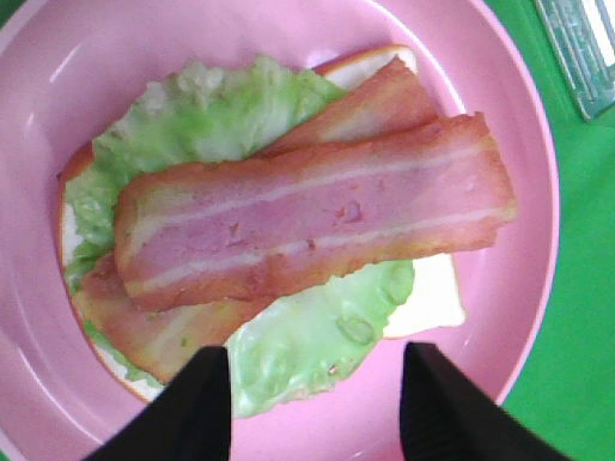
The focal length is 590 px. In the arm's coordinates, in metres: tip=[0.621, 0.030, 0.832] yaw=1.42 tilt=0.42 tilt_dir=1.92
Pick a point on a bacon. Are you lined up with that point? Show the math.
Bacon: at (253, 228)
Spot straight below the gripper: (229, 297)
Offset right in the picture ≈ 0.008 m
Offset up in the picture ≈ 0.021 m
Picture right, in the arm's axes = (cos(yaw), sin(yaw)) = (cos(1.42), sin(1.42)) = (0.150, 0.989)
Picture up, in the arm's axes = (-sin(yaw), cos(yaw)) = (-0.989, 0.150)
Move = offset right × picture right + offset up × picture up = 0.008 × (0.150, 0.989) + 0.021 × (-0.989, 0.150) = (-0.020, 0.011) m
Target = tip + move = (0.621, 0.030) + (-0.020, 0.011) = (0.601, 0.041) m
Length of the move = √((-0.020)² + 0.011²) = 0.023 m
Lined up (within 0.02 m)? 0.023 ≥ 0.02, so no
